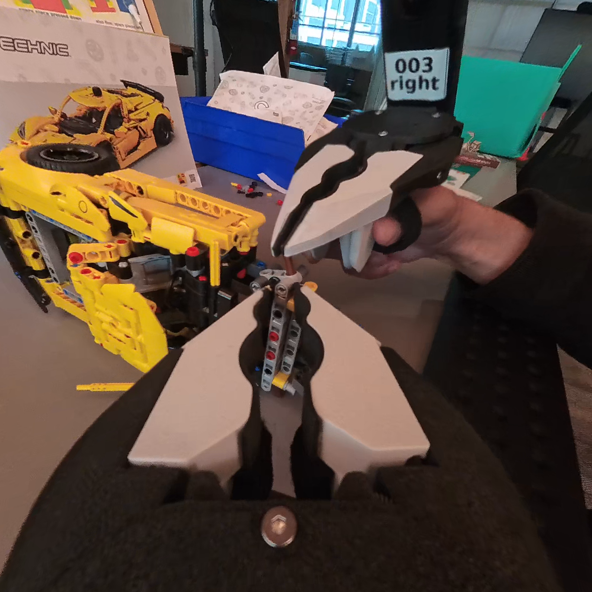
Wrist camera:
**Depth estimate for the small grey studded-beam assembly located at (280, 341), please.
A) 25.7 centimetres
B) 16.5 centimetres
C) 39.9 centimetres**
B)

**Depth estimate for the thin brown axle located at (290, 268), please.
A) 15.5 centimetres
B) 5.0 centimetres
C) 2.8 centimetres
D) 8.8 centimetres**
A)

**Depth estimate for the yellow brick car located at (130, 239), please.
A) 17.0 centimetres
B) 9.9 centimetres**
A)

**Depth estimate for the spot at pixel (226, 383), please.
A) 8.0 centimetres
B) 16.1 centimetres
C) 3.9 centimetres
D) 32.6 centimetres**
A)

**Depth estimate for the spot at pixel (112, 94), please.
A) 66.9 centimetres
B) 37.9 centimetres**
B)

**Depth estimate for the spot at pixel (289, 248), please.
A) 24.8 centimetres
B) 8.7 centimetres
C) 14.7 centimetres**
C)

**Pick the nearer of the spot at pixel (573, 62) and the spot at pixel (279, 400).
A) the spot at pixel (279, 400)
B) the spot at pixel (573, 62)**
A)

